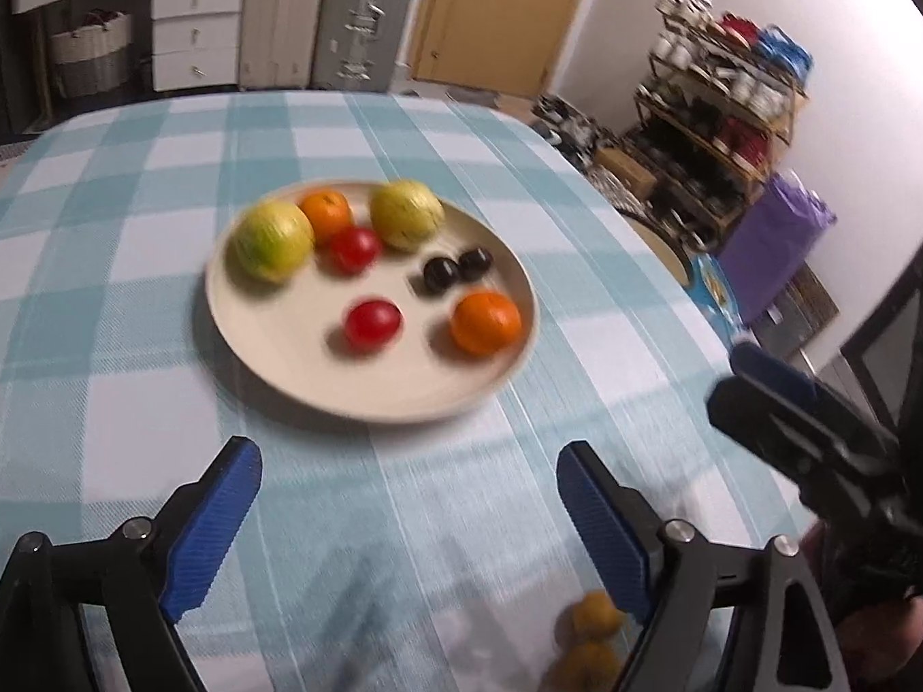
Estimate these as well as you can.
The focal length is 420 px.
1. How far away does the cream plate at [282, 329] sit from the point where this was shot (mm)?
230mm or so.
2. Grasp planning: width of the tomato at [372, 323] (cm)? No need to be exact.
Best guess: 3cm.
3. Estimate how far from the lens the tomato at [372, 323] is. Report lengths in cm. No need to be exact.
It's 22cm away.
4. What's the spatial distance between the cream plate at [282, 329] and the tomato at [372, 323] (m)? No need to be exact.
~0.05m
